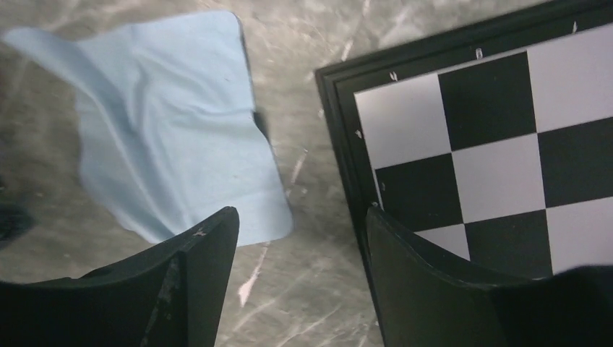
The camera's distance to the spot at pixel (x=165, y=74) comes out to 16.9cm.
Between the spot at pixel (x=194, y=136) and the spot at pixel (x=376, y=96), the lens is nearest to the spot at pixel (x=376, y=96).
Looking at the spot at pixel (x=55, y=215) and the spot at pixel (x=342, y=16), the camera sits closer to the spot at pixel (x=342, y=16).
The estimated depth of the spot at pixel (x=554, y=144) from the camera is 13.4cm.
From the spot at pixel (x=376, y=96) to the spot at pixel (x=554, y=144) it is 7.9cm.
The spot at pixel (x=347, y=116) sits 14.4cm from the camera.
